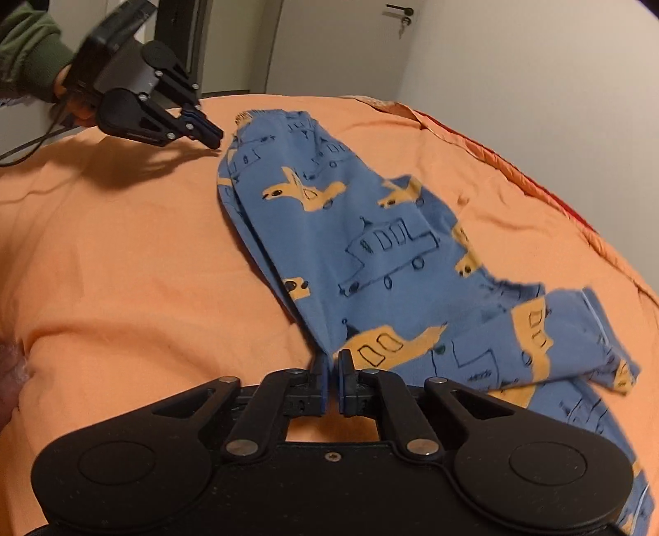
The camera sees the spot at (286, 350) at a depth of 14.5 cm.
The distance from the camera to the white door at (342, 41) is 139.8 cm.
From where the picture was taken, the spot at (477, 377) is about 13.9 cm away.
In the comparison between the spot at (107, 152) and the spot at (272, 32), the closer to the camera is the spot at (107, 152).
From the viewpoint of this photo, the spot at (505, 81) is 110.9 cm away.
